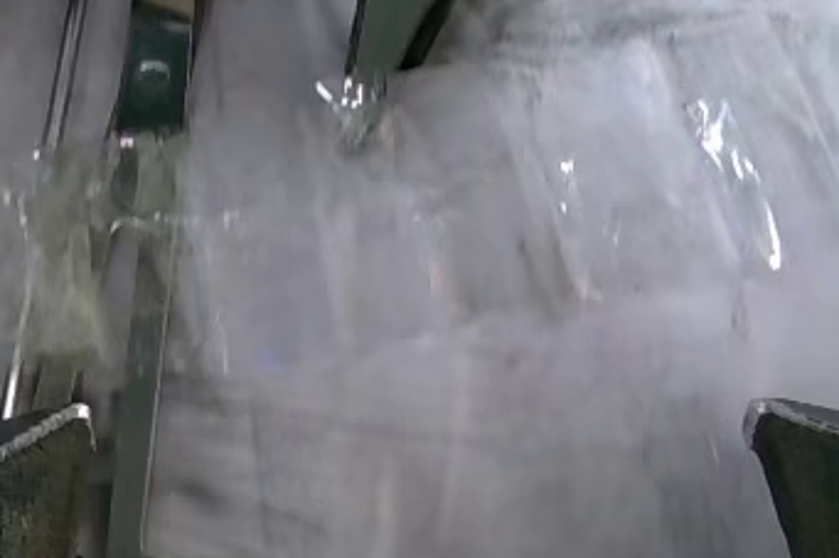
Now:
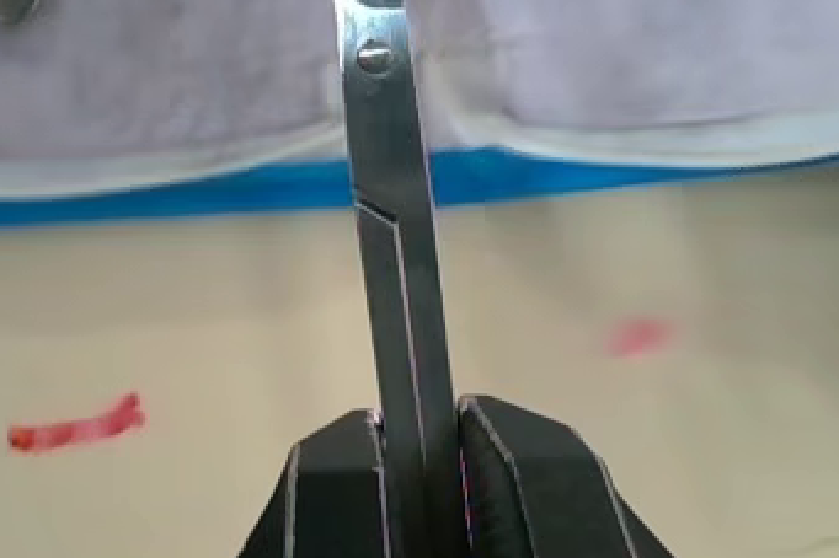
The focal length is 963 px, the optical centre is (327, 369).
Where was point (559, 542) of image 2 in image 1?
on the gripper
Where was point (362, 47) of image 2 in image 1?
moved
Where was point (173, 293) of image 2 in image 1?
out of view
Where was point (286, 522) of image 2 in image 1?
on the gripper
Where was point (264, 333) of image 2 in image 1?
out of view
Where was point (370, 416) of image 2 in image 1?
on the gripper
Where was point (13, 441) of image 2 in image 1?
out of view
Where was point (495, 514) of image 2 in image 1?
on the gripper
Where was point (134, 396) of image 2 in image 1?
out of view
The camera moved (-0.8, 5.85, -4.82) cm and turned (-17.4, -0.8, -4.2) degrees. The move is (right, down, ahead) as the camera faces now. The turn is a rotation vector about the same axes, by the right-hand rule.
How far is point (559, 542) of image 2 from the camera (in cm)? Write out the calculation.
Same point in image 1: it moves with the camera, so can't triangulate
Depth by eye ≈ 7.0 cm
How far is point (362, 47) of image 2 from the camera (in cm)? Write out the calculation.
Same point in image 1: it moved, so can't triangulate
Depth by eye ≈ 10.9 cm
